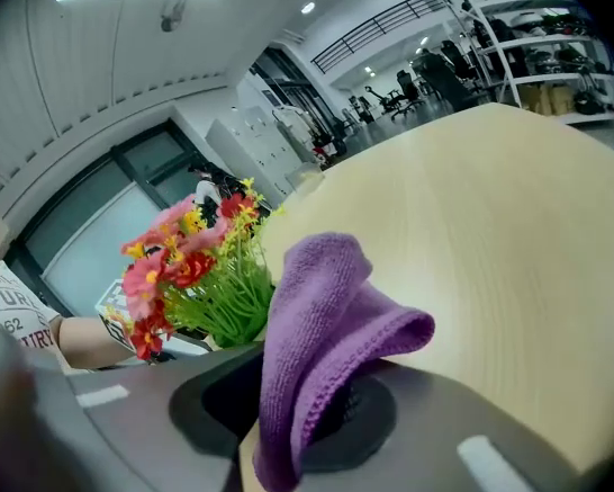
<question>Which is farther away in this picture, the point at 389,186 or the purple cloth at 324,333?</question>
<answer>The point at 389,186.</answer>
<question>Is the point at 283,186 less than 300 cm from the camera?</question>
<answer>Yep</answer>
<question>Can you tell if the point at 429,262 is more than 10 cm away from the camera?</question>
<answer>Yep</answer>
